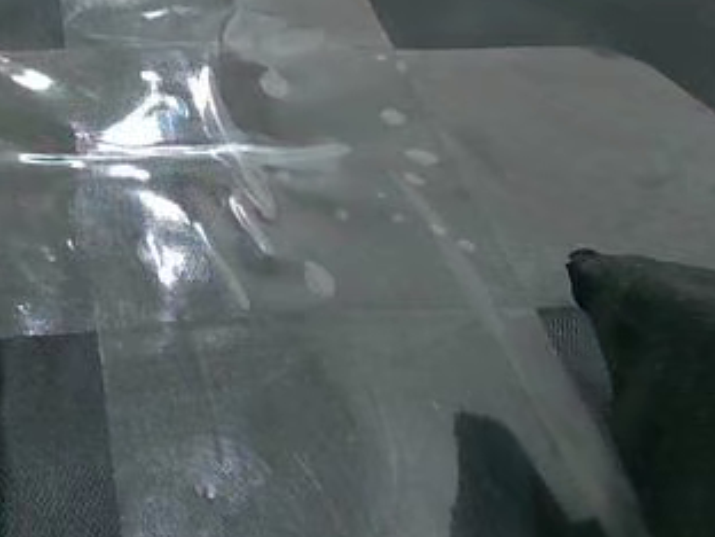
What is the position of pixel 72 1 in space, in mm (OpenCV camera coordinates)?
(-54, -50, 167)

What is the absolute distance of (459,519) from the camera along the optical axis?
11.1 cm

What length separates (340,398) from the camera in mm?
118

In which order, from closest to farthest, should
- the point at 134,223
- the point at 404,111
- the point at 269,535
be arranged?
1. the point at 269,535
2. the point at 134,223
3. the point at 404,111

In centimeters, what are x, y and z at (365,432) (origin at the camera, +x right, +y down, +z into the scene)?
(0.1, 2.0, 11.6)

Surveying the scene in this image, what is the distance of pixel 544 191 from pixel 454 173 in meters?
0.015

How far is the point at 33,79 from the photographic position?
0.492 feet

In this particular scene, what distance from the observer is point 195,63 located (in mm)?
161

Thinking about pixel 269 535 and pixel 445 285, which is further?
pixel 445 285

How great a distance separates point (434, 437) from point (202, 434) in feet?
0.094

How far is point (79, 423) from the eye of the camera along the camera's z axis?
107mm

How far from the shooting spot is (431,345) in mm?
127

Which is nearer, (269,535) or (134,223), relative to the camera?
(269,535)

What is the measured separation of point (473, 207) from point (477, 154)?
0.014m

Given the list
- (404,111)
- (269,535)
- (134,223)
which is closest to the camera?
(269,535)

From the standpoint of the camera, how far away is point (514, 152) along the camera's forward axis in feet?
0.520

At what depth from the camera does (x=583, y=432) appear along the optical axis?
12.2 cm

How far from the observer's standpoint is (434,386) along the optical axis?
0.402 feet

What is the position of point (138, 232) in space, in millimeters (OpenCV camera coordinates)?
(-32, -5, 130)

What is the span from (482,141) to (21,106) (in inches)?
3.04

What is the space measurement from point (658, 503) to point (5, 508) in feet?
0.218

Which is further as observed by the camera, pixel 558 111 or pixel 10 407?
pixel 558 111

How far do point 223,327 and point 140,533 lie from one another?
0.031 metres
